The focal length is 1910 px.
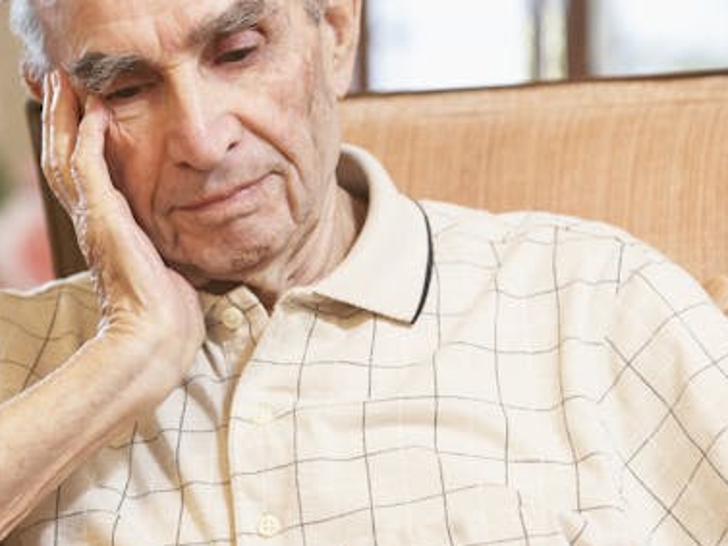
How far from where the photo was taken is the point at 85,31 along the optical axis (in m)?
1.54

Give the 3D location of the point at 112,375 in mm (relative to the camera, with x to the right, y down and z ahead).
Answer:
(-196, 80, 1477)

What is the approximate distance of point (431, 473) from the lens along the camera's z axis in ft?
4.91

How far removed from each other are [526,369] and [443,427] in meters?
0.09

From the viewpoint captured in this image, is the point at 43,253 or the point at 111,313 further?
the point at 43,253

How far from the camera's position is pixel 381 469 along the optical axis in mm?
1502

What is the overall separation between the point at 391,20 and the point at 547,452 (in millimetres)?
1951

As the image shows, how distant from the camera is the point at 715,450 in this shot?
4.80 ft

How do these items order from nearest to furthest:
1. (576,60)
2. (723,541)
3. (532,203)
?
(723,541) < (532,203) < (576,60)

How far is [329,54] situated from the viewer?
166 centimetres

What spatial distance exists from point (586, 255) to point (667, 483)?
0.21 metres

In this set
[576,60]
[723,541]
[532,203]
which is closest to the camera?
[723,541]

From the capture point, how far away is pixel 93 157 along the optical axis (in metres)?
1.58

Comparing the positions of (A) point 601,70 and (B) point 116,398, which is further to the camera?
(A) point 601,70

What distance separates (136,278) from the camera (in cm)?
153

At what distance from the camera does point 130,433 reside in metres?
1.58

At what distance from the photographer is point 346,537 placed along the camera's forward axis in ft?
4.86

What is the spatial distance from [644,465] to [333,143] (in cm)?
38

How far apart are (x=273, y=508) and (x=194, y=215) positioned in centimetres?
25

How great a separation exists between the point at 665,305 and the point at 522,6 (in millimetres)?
1699

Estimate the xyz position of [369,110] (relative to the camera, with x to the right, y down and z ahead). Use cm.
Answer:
(1, -16, 191)

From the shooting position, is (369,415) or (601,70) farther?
(601,70)

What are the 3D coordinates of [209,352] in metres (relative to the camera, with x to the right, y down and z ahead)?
(-0.13, 0.07, 1.62)
